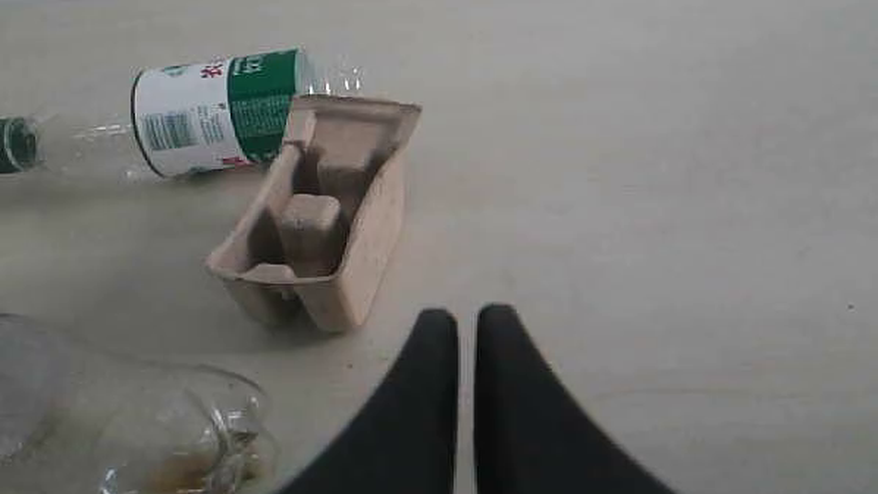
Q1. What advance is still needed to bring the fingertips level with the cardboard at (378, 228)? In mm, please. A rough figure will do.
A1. 209mm

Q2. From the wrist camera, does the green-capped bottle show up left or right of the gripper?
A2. left

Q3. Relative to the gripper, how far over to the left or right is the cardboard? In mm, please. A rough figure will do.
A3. 39mm left

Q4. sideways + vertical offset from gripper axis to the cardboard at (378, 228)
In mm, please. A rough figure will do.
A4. 39mm left; 75mm down

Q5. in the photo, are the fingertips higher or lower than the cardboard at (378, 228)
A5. lower

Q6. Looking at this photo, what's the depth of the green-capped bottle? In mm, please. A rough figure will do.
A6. 401mm

